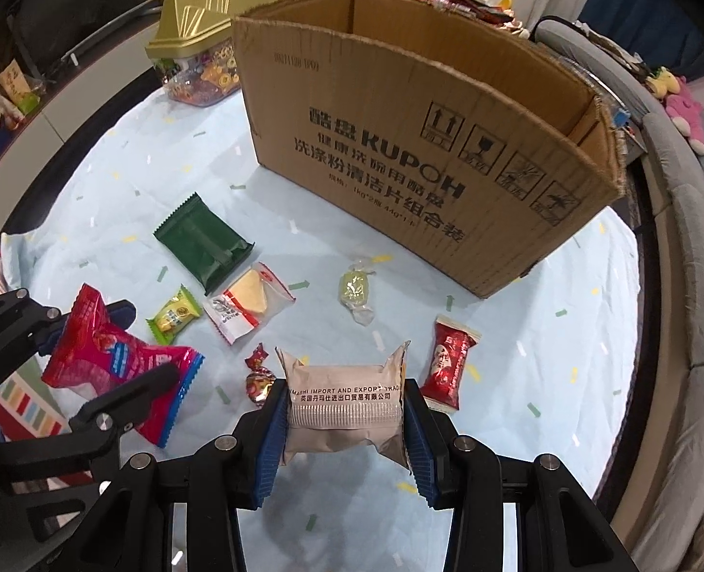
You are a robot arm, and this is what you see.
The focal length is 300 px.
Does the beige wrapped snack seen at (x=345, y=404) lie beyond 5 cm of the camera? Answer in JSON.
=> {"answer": true}
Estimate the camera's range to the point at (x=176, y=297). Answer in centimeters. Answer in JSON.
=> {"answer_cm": 20}
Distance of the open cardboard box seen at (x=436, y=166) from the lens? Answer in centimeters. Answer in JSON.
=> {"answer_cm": 15}
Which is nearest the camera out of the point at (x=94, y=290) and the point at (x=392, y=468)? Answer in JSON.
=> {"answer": "point at (x=94, y=290)"}
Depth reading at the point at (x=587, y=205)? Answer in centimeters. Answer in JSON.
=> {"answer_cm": 10}
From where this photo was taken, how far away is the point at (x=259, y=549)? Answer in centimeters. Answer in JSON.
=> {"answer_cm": 14}
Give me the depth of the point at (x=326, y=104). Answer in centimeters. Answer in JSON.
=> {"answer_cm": 15}
